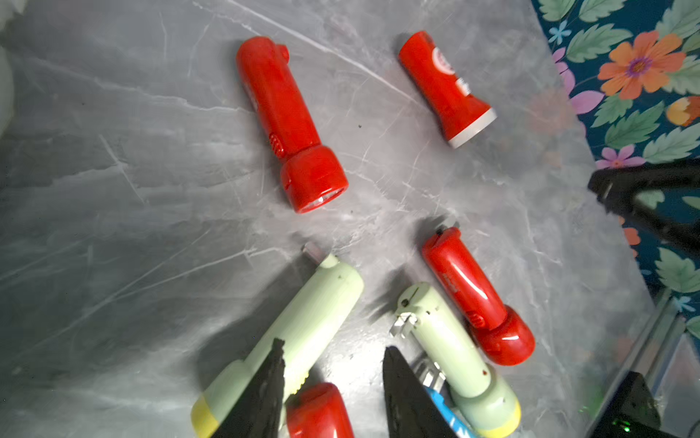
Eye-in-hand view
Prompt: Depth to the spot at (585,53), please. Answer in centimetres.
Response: approx. 43 cm

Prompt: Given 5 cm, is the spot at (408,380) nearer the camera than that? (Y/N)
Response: N

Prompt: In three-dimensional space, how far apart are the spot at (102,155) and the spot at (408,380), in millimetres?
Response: approx. 208 mm

